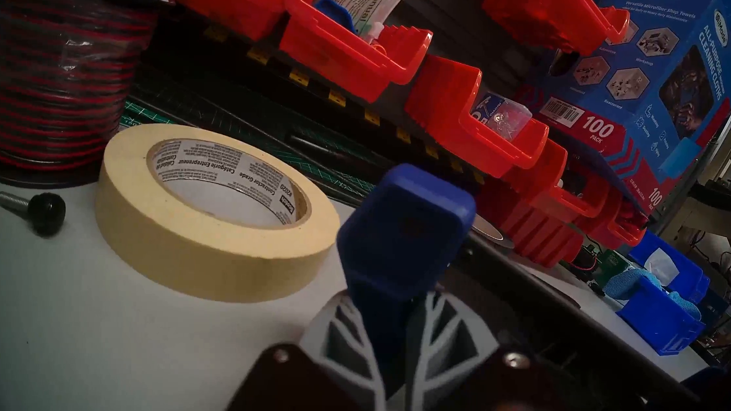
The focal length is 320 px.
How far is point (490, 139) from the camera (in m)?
0.284
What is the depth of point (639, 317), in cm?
45.9
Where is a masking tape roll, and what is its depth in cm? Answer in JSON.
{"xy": [201, 212], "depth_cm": 11.3}
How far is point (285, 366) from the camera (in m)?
0.072
